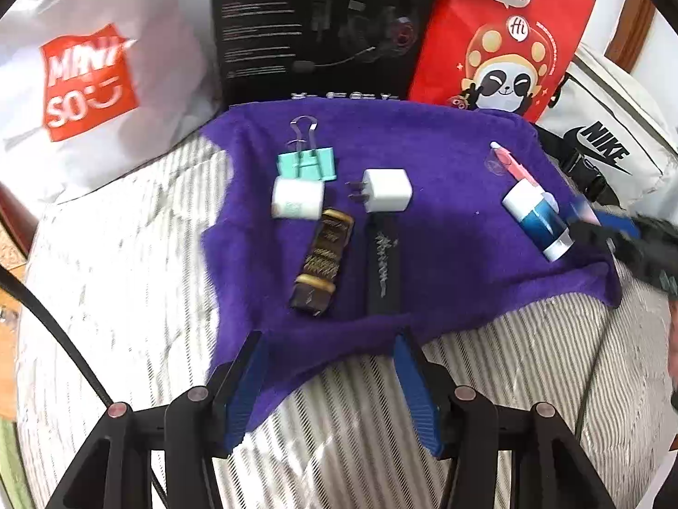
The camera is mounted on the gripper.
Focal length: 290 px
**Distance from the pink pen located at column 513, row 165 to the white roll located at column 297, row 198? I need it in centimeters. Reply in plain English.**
The segment joining the white roll located at column 297, row 198 and the pink pen located at column 513, row 165 has a length of 24.5 centimeters.

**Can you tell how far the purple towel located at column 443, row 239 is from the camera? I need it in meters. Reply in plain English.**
The estimated depth of the purple towel located at column 443, row 239 from the camera is 0.208 meters.

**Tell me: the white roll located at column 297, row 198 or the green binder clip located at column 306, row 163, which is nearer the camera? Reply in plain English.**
Measured from the camera, the closer of the white roll located at column 297, row 198 and the green binder clip located at column 306, row 163 is the white roll.

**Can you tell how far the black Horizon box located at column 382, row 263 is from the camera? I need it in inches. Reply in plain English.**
The black Horizon box located at column 382, row 263 has a depth from the camera of 7.0 inches.

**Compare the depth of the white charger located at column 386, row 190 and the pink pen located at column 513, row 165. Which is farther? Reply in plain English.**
Looking at the white charger located at column 386, row 190 and the pink pen located at column 513, row 165, the one further back is the pink pen.

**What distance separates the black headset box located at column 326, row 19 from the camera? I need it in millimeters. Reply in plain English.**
The camera sees the black headset box located at column 326, row 19 at a depth of 188 millimeters.

